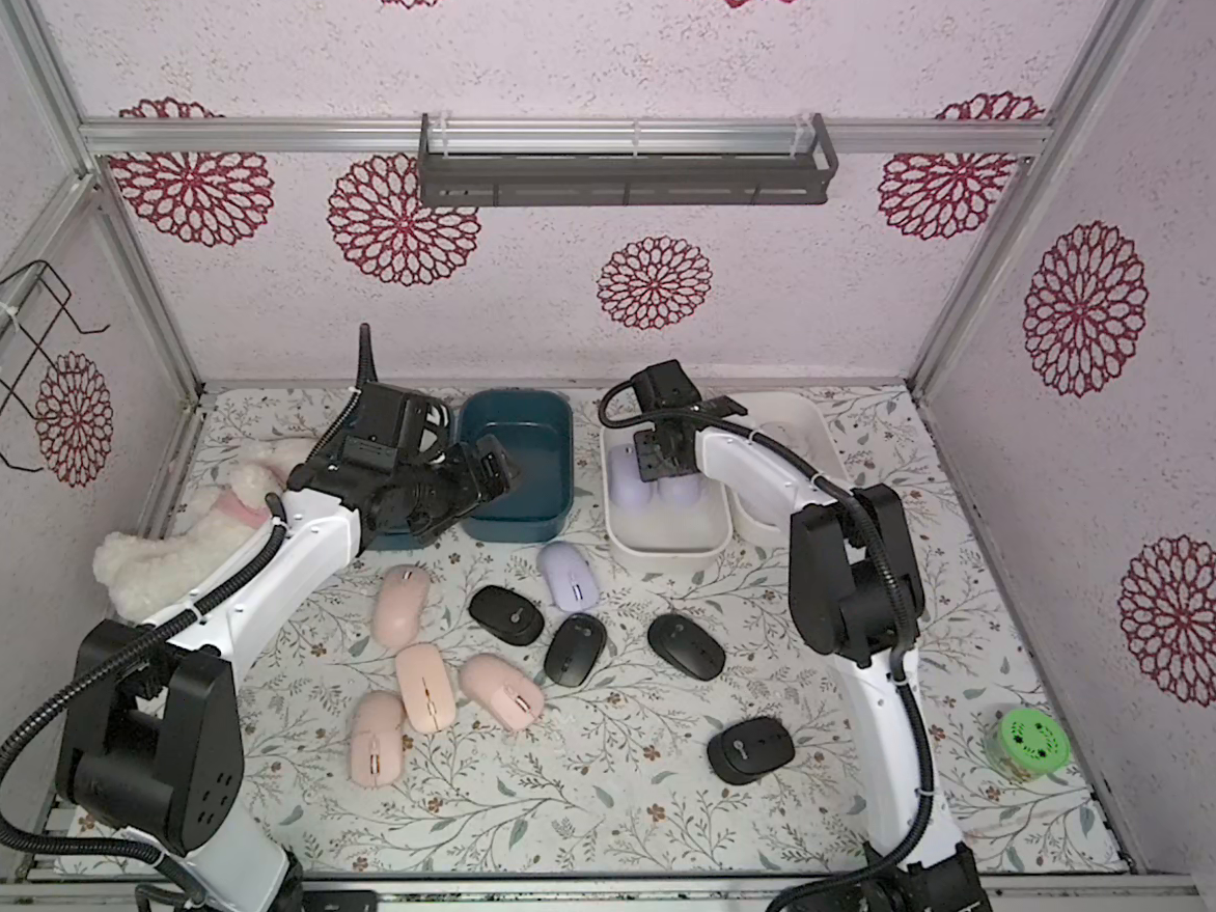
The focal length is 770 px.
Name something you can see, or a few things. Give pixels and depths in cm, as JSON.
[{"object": "white plush dog toy", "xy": [118, 559], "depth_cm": 95.3}, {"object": "green round toy", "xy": [1029, 742], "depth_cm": 83.0}]
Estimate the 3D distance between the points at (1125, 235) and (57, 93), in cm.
122.5
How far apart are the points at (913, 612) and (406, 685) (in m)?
0.549
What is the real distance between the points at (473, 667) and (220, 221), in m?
0.686
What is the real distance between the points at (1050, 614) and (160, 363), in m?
1.312
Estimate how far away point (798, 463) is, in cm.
69.0
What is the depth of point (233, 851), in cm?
57.6
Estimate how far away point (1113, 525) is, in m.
0.894
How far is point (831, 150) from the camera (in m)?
0.901
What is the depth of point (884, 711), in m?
0.641
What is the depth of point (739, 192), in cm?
91.0
